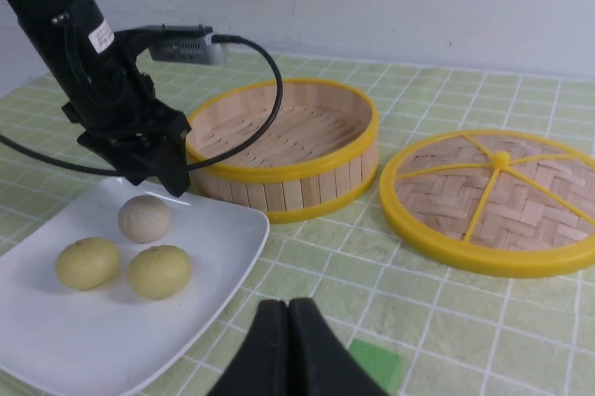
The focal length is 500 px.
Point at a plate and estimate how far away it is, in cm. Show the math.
Location: (39, 341)
Edges: (5, 371), (230, 203)
Span in the image = √((230 − 5)² + (371 − 203)²) = 281 px
Actual span ≈ 24.4 cm
Depth = focal length × actual span / span in the image = 500 × 24.4 / 281 = 43.4 cm
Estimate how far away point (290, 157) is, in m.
0.565
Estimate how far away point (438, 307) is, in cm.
40.1
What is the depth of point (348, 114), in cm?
61.3
